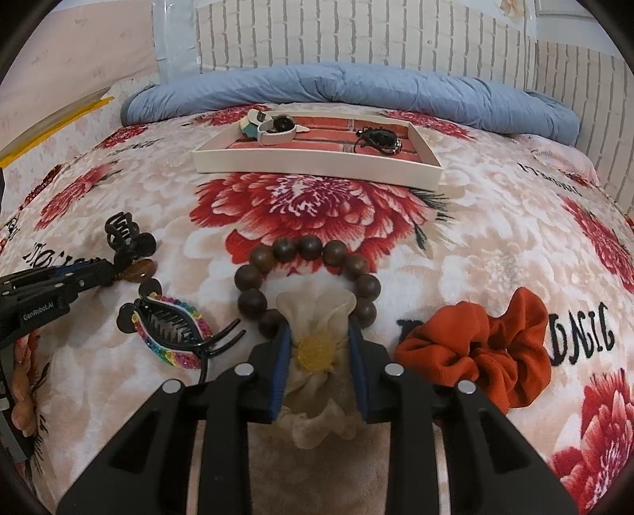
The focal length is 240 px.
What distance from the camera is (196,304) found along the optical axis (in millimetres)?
156

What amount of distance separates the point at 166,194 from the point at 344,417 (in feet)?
1.027

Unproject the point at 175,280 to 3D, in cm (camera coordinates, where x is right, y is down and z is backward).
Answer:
(-11.4, 1.6, -17.2)

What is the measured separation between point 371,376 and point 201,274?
15.2 cm

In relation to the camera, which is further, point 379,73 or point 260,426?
point 379,73

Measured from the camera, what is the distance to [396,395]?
66mm

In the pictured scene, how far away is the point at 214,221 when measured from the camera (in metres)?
0.223

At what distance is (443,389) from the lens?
0.067 metres

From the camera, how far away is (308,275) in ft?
0.581

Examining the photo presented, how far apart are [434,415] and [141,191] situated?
1.305 ft

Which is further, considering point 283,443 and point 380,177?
point 380,177

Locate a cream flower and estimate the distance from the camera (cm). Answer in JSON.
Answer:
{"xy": [314, 349], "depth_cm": 10.2}

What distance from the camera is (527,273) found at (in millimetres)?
166

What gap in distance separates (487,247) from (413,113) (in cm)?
65.6

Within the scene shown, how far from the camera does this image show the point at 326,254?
18.1cm

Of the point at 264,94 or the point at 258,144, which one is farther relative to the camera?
the point at 264,94

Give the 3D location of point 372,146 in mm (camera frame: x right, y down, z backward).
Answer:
(86, -179, -350)

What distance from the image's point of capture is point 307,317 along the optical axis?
116mm
